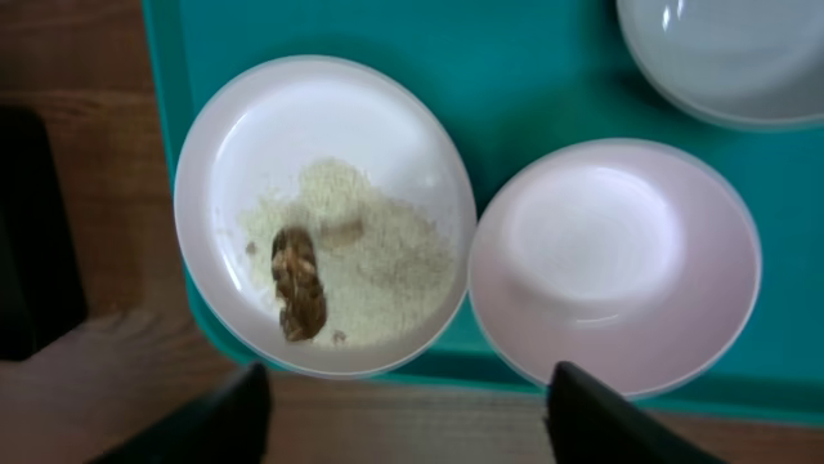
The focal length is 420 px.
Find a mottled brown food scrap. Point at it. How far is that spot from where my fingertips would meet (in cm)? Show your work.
Where the fingertips would meet: pixel (407, 384), depth: about 9.5 cm
Mottled brown food scrap: pixel (299, 285), depth: about 24.9 cm
Forward = object depth - fingertip depth = 24.9 - 9.5 = 15.4 cm
Right of the fingertips: about -6.5 cm
Down from the fingertips: about -0.2 cm
Distance = sqrt(forward^2 + right^2 + down^2) = sqrt(15.4^2 + (-6.5)^2 + (-0.2)^2) = 16.7 cm
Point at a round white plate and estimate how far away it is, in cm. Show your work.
Pixel: (310, 108)
Edges: (298, 370), (347, 62)
Apparent size = sqrt((347 - 298)^2 + (370 - 62)^2) = 312 px
True size: about 18.5 cm
Depth = focal length * true size / apparent size = 420 * 18.5 / 312 = 24.9 cm
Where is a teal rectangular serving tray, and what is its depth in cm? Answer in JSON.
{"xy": [516, 66], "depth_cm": 21.8}
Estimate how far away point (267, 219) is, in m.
0.262
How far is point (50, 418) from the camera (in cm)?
36.2
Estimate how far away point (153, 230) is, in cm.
29.3
